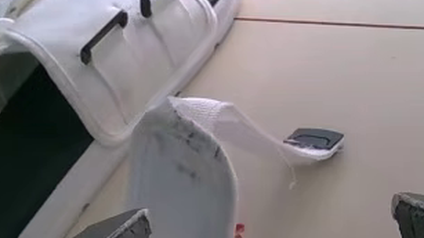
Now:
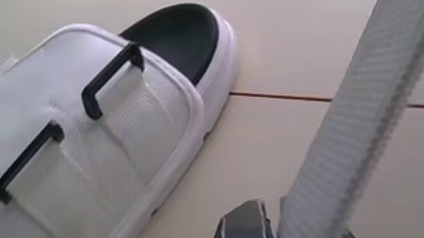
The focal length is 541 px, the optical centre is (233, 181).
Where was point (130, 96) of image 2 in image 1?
[169, 5]
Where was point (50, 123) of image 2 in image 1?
[118, 14]
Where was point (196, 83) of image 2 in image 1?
[213, 6]
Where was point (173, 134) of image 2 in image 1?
[195, 38]
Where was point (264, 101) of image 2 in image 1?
[260, 23]
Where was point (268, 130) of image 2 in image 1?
[263, 41]
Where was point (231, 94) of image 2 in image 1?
[235, 19]
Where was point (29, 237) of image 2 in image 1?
[97, 91]
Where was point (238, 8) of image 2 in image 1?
out of view
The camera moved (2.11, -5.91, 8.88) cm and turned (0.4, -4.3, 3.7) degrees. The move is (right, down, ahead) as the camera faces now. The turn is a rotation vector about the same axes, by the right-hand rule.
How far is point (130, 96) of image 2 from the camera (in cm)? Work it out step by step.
In image 1: (169, 5)
Lens distortion: small
Corrected for the turn = (169, 5) rotated by (-0.4, 4.3, -3.7) degrees = (199, 13)
Parallax in y = 13 - 96 = -83 px
Pixels from centre = 13 - 181 = -168 px
Depth = (focal length × move down - pixels from centre × move ahead) / parallax = (541 × (-5.91) - (-168) × 8.88) / (-83) = (-3197.31 - (-1491.84)) / (-83) = -1705.47 / (-83) = 20.5 cm
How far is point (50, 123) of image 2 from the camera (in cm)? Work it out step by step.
In image 1: (118, 14)
Lens distortion: small
Corrected for the turn = (118, 14) rotated by (-0.4, 4.3, -3.7) degrees = (150, 27)
Parallax in x = 150 - 50 = 100 px
Pixels from centre = 150 - 233 = -83 px
Depth = (focal length × move right - pixels from centre × move ahead) / parallax = (541 × 2.11 - (-83) × 8.88) / 100 = (1141.51 - (-737.04)) / 100 = 1878.55 / 100 = 18.8 cm
